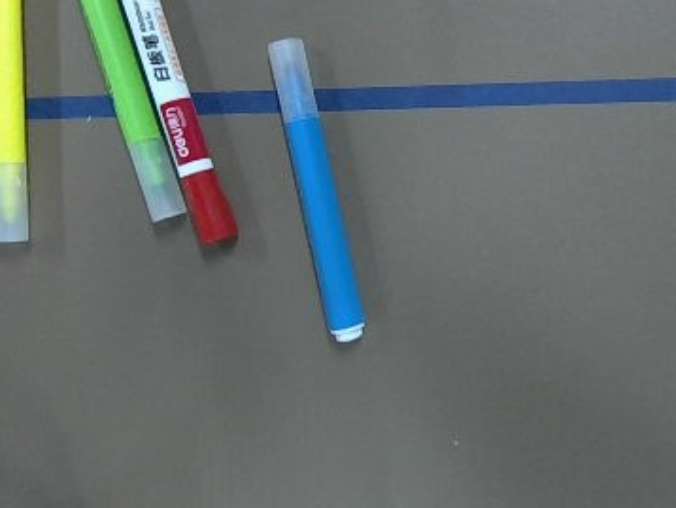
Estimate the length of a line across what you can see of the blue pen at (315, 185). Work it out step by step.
Real size ≈ 13.3 cm
Edge pixels: (283, 39), (350, 340)
Size in the image = √((350 − 283)² + (340 − 39)²) = 308 px
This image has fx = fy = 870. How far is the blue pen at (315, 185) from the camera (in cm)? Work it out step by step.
Distance from the camera = focal length × real size / size in the image = 870 × 13.3 / 308 = 37.6 cm
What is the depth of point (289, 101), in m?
0.377
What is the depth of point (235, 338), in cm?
39.2
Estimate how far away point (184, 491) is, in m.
0.394
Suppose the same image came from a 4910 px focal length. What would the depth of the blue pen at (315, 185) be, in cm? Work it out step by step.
Distance from the camera = focal length × real size / size in the image = 4910 × 13.3 / 308 = 212.0 cm
